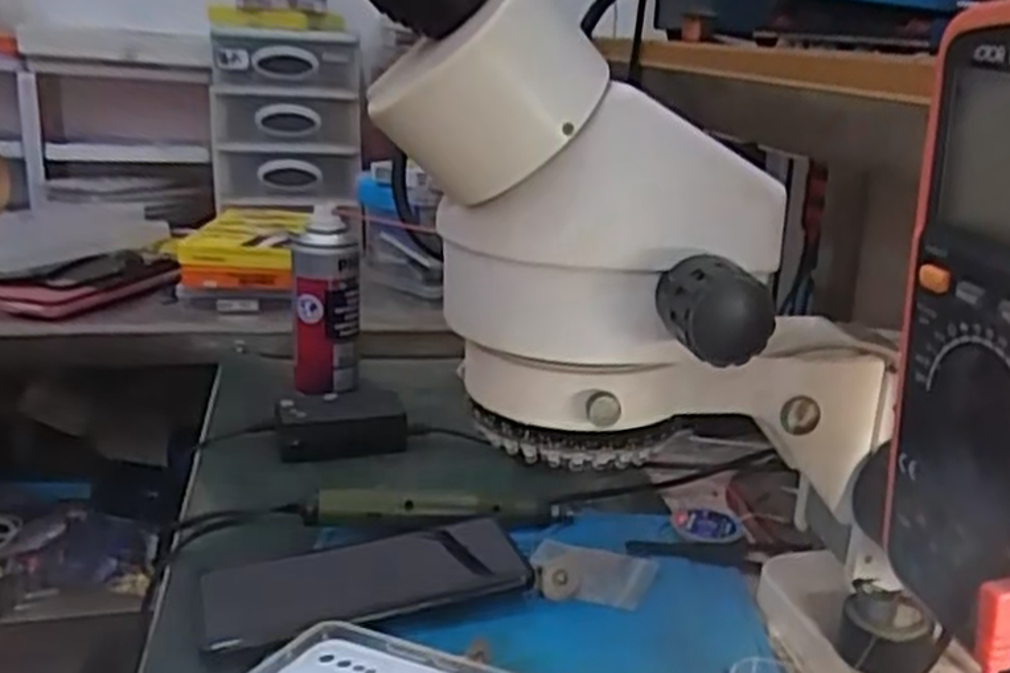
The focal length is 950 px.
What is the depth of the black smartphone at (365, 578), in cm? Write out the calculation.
Edges: (198, 616), (521, 553)
Physical size parallel to the image plane ≈ 17.8 cm
Size in the image = √((521 − 198)² + (616 − 553)²) = 329 px
Depth = focal length × physical size / size in the image = 950 × 17.8 / 329 = 51.4 cm
